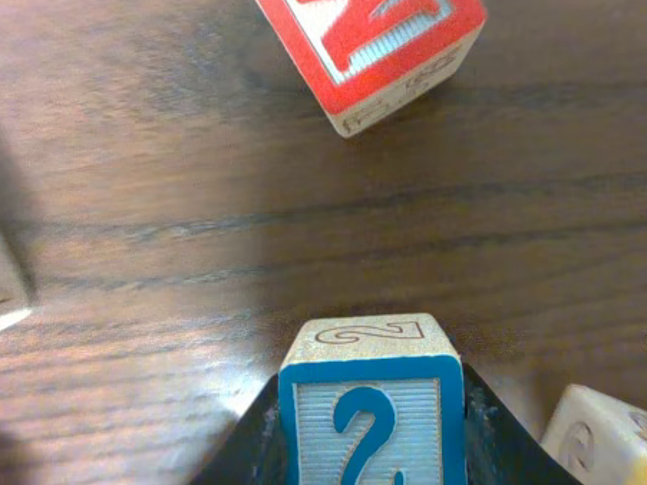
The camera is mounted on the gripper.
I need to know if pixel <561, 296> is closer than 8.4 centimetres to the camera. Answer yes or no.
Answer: No
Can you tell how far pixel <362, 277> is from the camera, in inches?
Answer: Maybe 4.3 inches.
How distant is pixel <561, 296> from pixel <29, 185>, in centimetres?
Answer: Straight line: 13.0 centimetres.
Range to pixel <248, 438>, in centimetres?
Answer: About 6.9 centimetres from the camera.
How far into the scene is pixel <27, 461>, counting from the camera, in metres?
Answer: Approximately 0.123 metres.
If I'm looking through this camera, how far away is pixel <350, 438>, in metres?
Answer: It's about 0.078 metres away.
